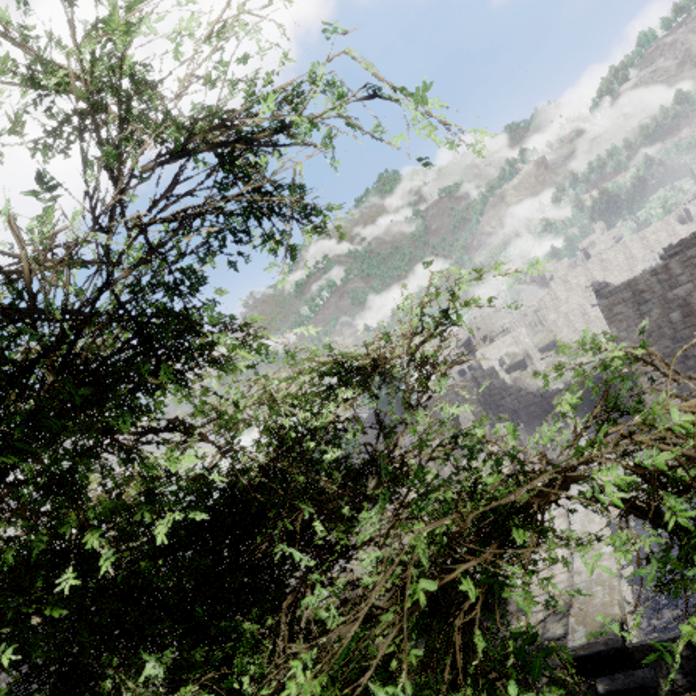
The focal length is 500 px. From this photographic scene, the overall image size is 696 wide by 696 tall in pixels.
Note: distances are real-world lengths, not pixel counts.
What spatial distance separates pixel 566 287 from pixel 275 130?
236 ft

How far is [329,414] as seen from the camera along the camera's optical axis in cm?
551

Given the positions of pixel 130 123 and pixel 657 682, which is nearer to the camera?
pixel 130 123

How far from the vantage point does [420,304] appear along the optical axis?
467 centimetres

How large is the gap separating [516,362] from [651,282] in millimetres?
60004

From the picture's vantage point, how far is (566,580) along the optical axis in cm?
1489

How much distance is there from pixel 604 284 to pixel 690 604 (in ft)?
48.6

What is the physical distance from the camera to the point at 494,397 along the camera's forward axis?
33.5 meters

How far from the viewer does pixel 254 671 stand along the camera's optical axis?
304 centimetres

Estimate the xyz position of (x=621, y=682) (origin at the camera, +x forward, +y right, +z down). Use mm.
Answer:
(4344, 2560, 3136)

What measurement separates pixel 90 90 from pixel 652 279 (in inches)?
916

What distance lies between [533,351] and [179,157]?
7298cm

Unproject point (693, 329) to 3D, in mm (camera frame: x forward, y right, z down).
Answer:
(20457, 14251, -660)

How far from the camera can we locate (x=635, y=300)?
21139 mm

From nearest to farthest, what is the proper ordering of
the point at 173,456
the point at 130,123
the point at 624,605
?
the point at 173,456 < the point at 130,123 < the point at 624,605

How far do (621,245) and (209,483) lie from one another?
70.1 metres

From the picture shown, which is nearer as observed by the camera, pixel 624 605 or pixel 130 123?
pixel 130 123

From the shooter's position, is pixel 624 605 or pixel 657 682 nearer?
pixel 657 682

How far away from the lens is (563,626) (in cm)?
1286

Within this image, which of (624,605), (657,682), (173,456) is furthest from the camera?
(624,605)

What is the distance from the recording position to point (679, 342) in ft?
67.9

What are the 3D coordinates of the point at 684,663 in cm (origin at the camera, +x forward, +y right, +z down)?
(441, 320, 301)

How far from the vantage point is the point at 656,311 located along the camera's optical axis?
20.9 m
